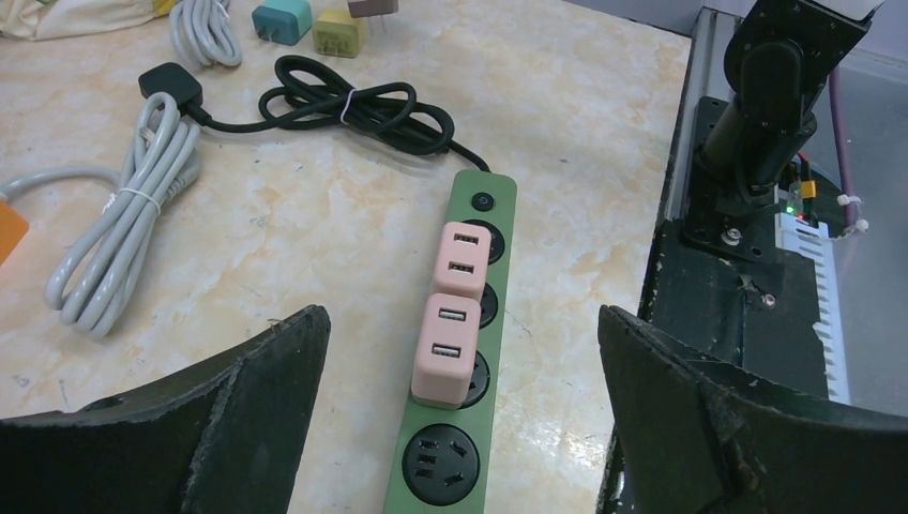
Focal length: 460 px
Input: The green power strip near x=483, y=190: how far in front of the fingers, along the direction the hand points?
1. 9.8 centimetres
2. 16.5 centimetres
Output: 2
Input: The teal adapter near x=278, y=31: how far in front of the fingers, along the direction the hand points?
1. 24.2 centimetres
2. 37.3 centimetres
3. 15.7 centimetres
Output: 2
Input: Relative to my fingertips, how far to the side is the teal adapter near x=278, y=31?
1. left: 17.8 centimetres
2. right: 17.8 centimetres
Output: 1
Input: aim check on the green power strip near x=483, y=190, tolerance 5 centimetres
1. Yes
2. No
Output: 2
